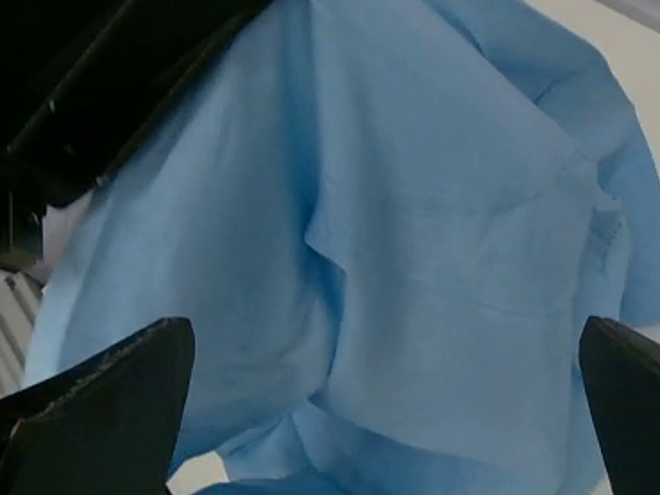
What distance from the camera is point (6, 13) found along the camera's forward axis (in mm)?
146

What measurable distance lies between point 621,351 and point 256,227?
0.11m

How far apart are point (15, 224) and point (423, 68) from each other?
0.11 metres

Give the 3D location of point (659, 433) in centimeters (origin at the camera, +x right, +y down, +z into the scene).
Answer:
(4.9, 2.8, 10.1)

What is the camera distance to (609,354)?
0.410 feet

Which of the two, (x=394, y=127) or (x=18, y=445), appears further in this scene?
(x=394, y=127)

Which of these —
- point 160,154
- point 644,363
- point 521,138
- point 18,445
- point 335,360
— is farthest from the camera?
point 335,360

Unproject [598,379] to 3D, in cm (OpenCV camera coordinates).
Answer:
(5.2, 2.6, 13.1)

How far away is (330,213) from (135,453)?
0.10m

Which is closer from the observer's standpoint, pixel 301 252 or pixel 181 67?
pixel 181 67

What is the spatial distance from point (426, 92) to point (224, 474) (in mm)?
528

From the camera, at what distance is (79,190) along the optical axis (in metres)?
0.18

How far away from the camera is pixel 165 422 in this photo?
0.13 meters

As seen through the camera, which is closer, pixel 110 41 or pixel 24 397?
pixel 24 397

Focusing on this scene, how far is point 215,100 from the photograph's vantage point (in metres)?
0.17

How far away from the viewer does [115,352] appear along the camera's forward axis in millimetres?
121

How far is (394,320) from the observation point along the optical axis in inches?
9.02

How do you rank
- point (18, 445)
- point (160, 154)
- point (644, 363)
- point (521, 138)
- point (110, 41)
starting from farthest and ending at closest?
point (521, 138) > point (160, 154) > point (110, 41) > point (644, 363) > point (18, 445)

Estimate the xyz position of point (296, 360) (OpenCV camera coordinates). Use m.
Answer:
(-0.011, 0.037, 0.233)

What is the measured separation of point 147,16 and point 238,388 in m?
0.12

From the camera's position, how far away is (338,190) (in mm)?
196

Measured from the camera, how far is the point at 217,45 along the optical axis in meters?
0.17

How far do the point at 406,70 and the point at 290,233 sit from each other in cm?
5.9
